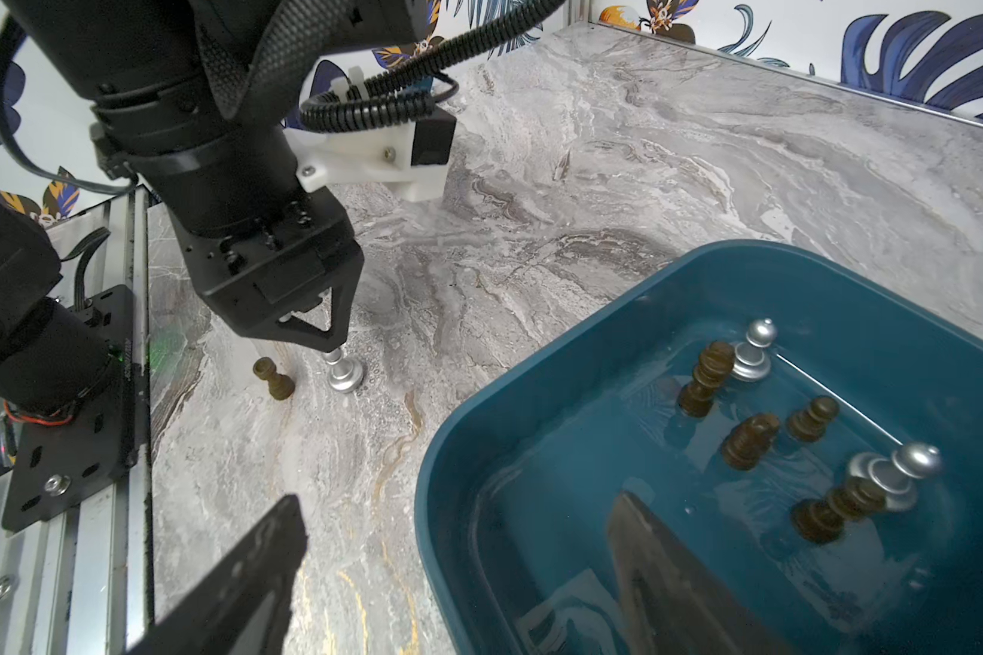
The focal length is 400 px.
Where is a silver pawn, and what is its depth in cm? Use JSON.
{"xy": [750, 367], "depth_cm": 23.7}
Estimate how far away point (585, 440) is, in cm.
23.1
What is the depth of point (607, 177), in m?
0.394
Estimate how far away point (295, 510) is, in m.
0.091
